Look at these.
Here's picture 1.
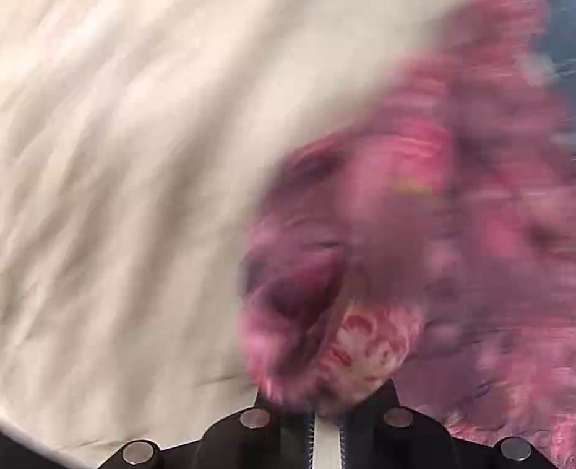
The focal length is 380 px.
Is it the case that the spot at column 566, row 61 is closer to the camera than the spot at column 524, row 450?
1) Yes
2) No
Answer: 2) No
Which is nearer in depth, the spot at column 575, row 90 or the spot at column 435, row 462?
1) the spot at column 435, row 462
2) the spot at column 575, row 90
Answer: 1) the spot at column 435, row 462
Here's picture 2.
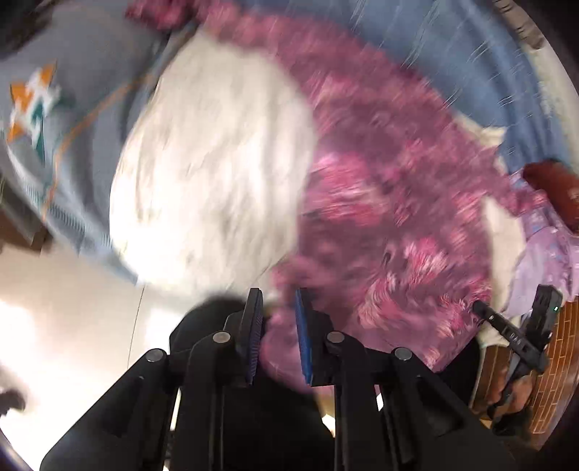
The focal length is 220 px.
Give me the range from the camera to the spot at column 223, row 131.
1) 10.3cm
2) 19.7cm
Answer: 2) 19.7cm
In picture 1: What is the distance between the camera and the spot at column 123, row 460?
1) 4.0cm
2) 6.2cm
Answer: 2) 6.2cm
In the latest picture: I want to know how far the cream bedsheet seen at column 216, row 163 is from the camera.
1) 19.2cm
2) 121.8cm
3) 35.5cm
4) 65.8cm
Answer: 1) 19.2cm
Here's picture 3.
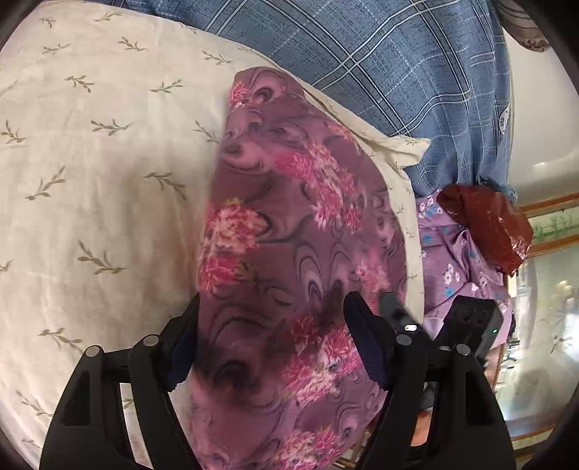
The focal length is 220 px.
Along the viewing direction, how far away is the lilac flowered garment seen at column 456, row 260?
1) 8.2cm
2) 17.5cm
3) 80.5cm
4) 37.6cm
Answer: 4) 37.6cm
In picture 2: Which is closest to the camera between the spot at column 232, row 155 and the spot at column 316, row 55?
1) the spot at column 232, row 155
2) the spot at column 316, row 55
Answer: 1) the spot at column 232, row 155
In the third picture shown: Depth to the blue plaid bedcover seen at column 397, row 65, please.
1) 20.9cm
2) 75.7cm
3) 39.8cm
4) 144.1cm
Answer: 1) 20.9cm
